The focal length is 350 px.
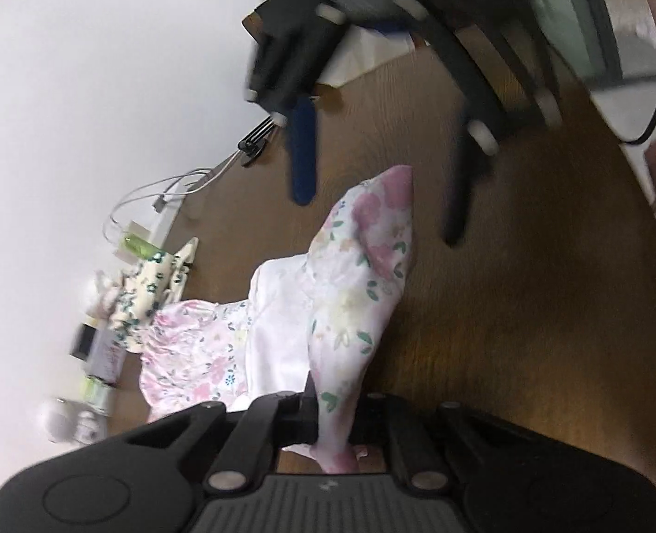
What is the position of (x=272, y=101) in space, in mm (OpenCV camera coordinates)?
(-28, -86, 162)

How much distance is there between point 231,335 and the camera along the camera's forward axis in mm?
280

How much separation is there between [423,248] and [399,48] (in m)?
0.63

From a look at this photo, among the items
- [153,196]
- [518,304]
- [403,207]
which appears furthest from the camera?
[153,196]

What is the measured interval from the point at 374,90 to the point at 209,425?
419 mm

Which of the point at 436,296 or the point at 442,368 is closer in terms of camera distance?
the point at 442,368

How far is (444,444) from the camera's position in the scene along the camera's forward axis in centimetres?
7.8

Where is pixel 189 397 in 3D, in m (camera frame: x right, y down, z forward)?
(-0.121, 0.111, 0.267)

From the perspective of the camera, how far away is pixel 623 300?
124 millimetres

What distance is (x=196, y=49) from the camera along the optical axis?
2.815 ft

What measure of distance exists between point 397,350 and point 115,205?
2.255ft

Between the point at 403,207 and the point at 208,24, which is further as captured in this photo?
the point at 208,24

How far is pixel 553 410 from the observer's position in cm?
12.5

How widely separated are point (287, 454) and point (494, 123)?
0.23m

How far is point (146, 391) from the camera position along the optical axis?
0.983 feet

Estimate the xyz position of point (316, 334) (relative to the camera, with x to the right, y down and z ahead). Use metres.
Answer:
(-0.004, 0.023, 0.117)

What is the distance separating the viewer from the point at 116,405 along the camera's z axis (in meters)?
0.47

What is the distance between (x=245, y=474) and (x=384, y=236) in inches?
3.83

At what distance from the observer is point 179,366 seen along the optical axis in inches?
11.61

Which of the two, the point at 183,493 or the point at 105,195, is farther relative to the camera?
the point at 105,195

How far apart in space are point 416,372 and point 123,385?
0.51m

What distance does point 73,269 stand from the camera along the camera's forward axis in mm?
544

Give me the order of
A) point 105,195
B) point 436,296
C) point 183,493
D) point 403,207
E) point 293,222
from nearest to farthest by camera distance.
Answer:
point 183,493
point 403,207
point 436,296
point 293,222
point 105,195
